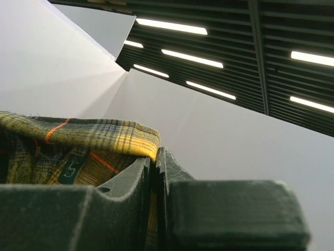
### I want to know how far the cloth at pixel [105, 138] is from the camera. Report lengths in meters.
0.128

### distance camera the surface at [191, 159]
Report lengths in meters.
0.764

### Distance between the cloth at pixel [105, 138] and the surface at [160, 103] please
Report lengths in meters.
0.770

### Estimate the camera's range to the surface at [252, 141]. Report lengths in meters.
0.700

